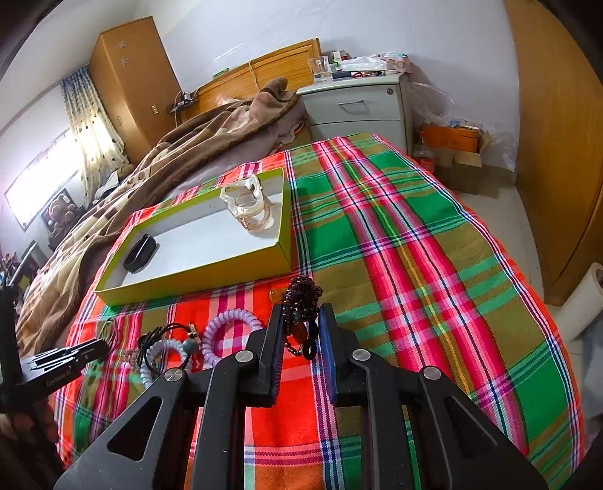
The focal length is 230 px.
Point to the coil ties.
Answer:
(230, 328)

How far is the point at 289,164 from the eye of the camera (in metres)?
0.354

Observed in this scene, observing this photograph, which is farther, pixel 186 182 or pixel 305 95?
pixel 305 95

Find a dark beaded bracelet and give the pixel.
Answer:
(302, 302)

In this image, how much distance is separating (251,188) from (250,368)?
22.1cm

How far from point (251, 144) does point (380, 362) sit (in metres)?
0.749

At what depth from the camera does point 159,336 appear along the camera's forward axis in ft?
0.573

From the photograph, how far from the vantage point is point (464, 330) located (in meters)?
0.114

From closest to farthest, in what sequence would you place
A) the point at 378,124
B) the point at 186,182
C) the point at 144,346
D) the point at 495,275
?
1. the point at 495,275
2. the point at 144,346
3. the point at 186,182
4. the point at 378,124

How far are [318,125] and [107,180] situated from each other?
89.27 inches

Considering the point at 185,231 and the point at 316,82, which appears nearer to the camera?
the point at 185,231

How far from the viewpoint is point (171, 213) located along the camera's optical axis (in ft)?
1.025

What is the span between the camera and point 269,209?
0.785 feet

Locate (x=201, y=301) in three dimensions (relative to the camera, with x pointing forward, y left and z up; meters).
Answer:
(0.197, 0.090, -0.044)

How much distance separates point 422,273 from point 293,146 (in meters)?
0.827

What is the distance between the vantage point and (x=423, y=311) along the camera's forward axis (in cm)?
13.5

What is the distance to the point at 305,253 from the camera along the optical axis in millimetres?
204

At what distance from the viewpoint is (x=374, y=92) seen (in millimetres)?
631

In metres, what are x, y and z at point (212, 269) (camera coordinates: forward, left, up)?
(0.184, 0.073, -0.013)
